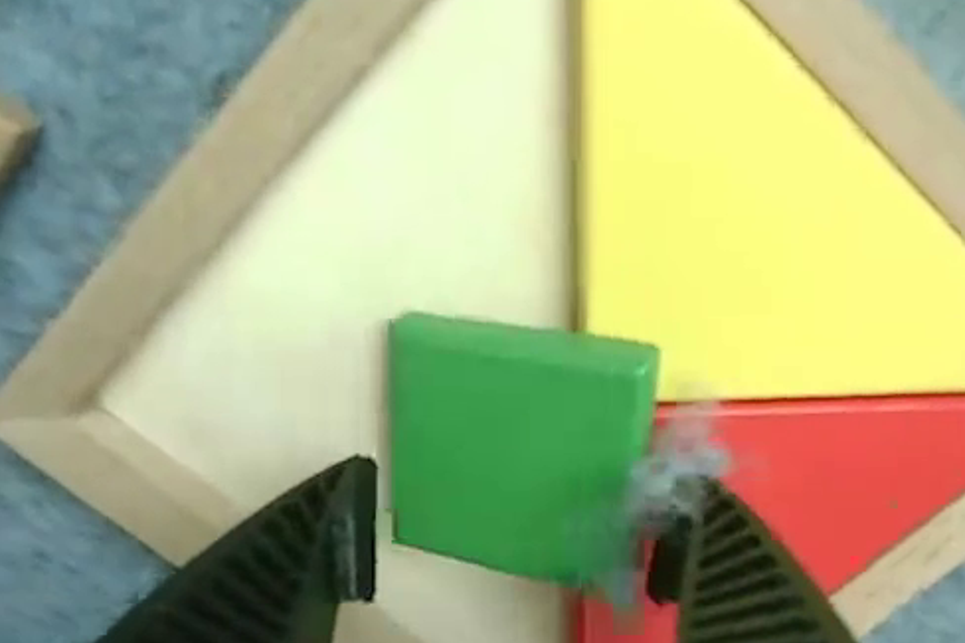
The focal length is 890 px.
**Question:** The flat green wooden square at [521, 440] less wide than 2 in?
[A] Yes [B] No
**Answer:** [A] Yes

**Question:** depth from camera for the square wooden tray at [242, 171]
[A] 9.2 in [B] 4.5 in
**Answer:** [B] 4.5 in

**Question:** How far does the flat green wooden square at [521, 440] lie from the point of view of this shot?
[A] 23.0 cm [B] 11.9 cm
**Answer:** [B] 11.9 cm

